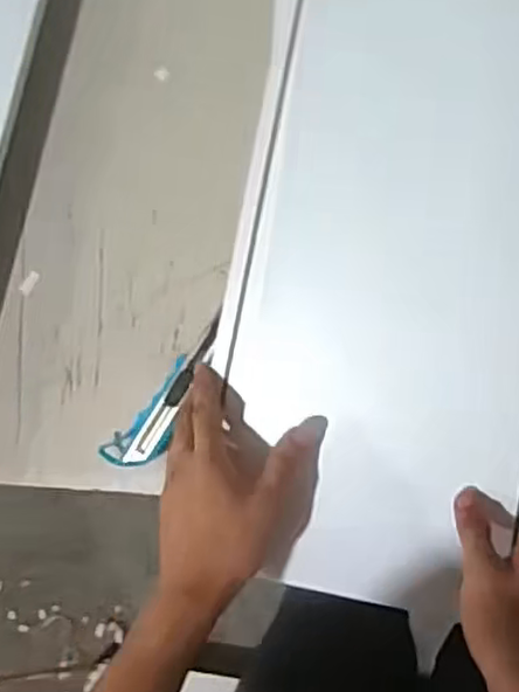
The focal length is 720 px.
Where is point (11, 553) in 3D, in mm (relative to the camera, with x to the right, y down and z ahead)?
(-520, 441, 1650)

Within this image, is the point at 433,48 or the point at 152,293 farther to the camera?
the point at 152,293

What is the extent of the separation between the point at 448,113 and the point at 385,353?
19.2 centimetres

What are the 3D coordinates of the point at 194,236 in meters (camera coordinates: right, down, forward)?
(-0.055, -0.098, 0.651)

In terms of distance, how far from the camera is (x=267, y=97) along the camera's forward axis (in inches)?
21.98

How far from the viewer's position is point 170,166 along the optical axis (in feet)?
2.13

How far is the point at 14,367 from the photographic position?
701mm

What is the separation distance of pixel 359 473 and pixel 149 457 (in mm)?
196

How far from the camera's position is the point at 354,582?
55.6cm

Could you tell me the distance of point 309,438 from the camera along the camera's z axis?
21.17 inches

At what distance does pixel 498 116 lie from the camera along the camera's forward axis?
0.52 metres

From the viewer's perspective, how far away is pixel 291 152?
1.830 feet

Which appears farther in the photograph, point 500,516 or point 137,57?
point 137,57

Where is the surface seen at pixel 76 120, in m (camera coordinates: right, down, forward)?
(-0.161, -0.204, 0.670)

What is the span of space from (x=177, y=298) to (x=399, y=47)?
286 millimetres

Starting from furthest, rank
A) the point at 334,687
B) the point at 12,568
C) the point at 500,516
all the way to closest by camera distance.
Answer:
the point at 12,568
the point at 334,687
the point at 500,516

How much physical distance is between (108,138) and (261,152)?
0.564 feet

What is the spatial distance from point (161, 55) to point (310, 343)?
290 mm

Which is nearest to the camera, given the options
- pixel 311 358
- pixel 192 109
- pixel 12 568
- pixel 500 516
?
pixel 500 516

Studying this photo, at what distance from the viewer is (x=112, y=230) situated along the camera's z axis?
66.7 cm

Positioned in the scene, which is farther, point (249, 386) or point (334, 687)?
point (334, 687)

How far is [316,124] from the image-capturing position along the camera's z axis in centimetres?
55.2

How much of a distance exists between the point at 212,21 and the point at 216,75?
4.5 cm
